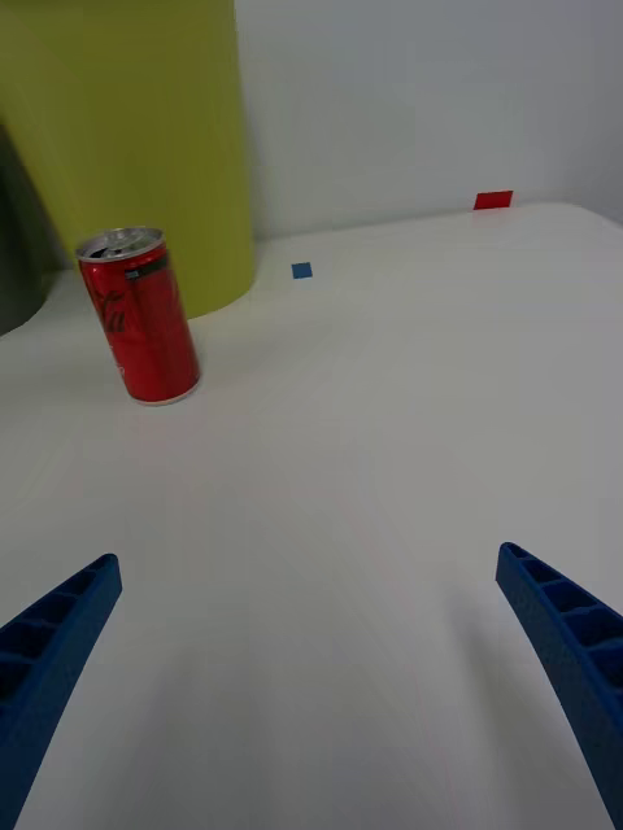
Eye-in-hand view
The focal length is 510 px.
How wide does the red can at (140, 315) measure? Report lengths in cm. approximately 5.1 cm
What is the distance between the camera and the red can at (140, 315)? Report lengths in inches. approximately 11.9 in
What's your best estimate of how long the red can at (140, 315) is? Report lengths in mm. approximately 113 mm
